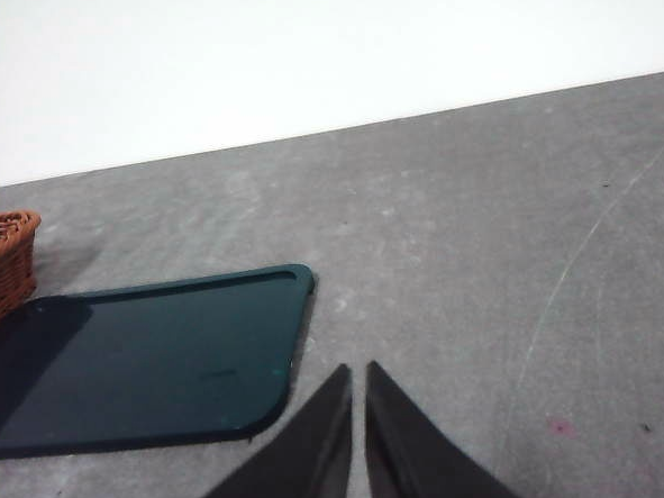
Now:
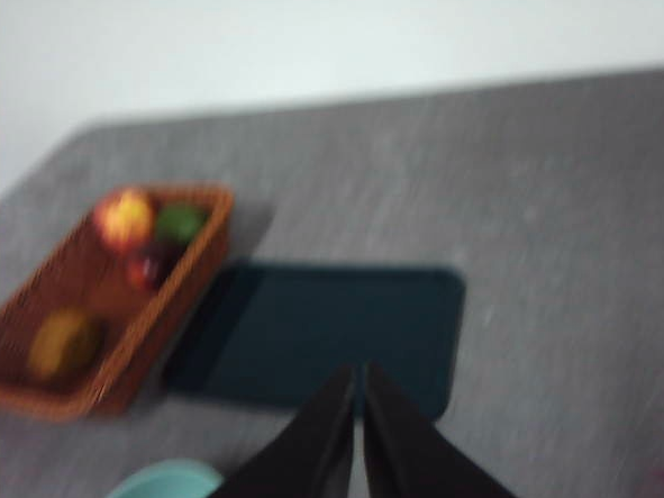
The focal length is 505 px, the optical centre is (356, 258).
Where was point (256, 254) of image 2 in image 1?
[70, 286]
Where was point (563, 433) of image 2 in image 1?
[432, 404]
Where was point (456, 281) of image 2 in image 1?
[308, 273]
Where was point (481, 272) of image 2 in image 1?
[336, 266]
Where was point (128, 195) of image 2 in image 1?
out of view
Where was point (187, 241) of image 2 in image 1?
out of view
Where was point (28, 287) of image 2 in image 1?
out of view
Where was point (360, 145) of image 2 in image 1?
[213, 182]
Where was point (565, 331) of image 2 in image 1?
[429, 303]
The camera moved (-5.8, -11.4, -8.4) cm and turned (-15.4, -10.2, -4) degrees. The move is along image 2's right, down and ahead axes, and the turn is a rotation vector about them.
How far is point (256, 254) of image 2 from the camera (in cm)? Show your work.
In image 1: (70, 286)
Lens distortion: small
Corrected for the turn = (70, 286) rotated by (15.4, 10.2, 4) degrees = (177, 135)
Disparity in y = 135 - 254 = -119 px
Pixels from centre = 135 - 258 = -123 px
Depth = (focal length × move down - pixels from centre × move ahead) / disparity = (505 × (-11.4) - (-123) × (-8.4)) / (-119) = (-5757 - 1033.2) / (-119) = -6790.2 / (-119) = 57.1 cm
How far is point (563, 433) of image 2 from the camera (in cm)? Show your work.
In image 1: (432, 404)
Lens distortion: small
Corrected for the turn = (432, 404) rotated by (15.4, 10.2, 4) degrees = (517, 275)
Disparity in y = 275 - 433 = -158 px
Pixels from centre = 275 - 258 = 17 px
Depth = (focal length × move down - pixels from centre × move ahead) / disparity = (505 × (-11.4) - 17 × (-8.4)) / (-158) = (-5757 - (-142.8)) / (-158) = -5614.2 / (-158) = 35.5 cm
